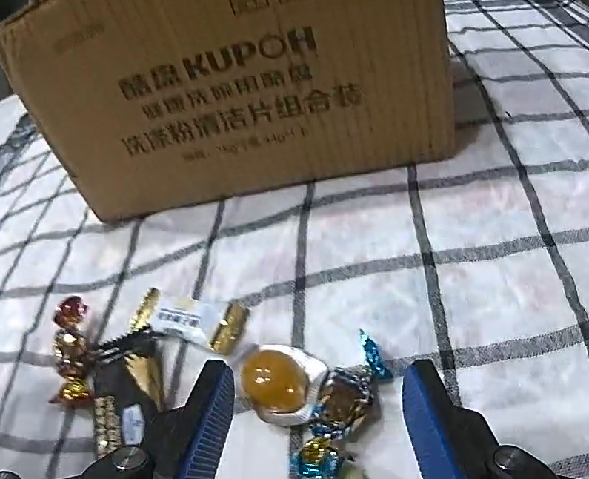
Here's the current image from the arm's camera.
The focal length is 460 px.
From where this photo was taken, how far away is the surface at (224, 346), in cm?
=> 19.8cm
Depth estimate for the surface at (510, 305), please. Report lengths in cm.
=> 17.6cm
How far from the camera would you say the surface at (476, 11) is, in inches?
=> 15.7in
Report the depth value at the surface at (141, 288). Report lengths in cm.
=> 24.5cm
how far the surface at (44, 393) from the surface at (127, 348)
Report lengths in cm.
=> 6.5cm
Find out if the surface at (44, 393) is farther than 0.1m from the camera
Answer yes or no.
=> yes
